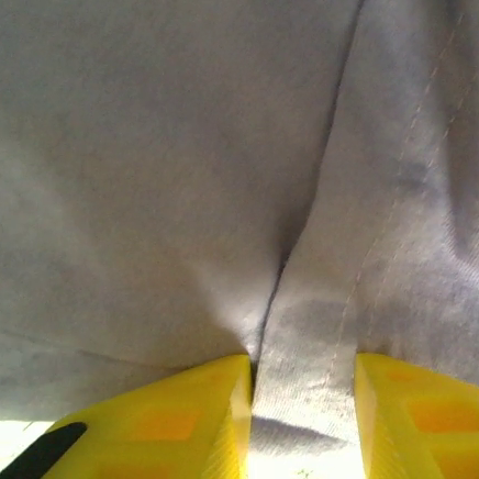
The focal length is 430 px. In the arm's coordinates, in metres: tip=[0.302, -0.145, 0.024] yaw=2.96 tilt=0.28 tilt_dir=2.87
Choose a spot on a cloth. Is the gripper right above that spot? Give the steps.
Cloth: pixel (298, 159)
Going straight down, the gripper lands at: (304, 372)
Offset right in the picture ≈ 0.002 m
Offset up in the picture ≈ 0.046 m
Picture right, in the arm's axes = (cos(yaw), sin(yaw)) = (cos(2.96), sin(2.96)) = (-0.984, 0.181)
Picture up, in the arm's axes = (-sin(yaw), cos(yaw)) = (-0.181, -0.984)
Move = offset right * picture right + offset up * picture up = 0.002 * (-0.984, 0.181) + 0.046 * (-0.181, -0.984) = (-0.010, -0.045) m
Target = tip + move = (0.302, -0.145) + (-0.010, -0.045) = (0.292, -0.190) m
Length of the move = sqrt((-0.010)^2 + (-0.045)^2) = 0.046 m
Lined up (within 0.02 m)? 0.046 >= 0.02, so no
